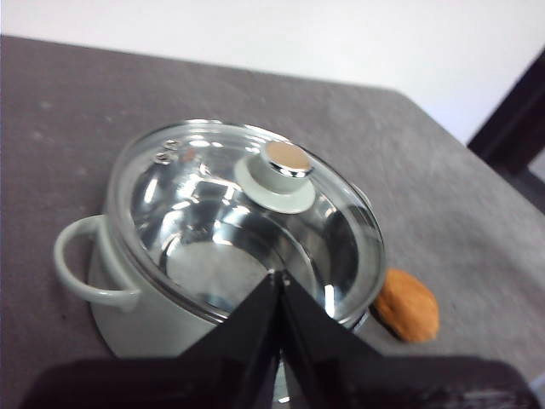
the potato at (407, 304) lateral offset from jaws (millimeters; positive means left): -145
the pot at (146, 320) lateral offset from jaws (millimeters; count left as positive): +90
the lid at (214, 214) lateral offset from jaws (millimeters; positive means left): +70
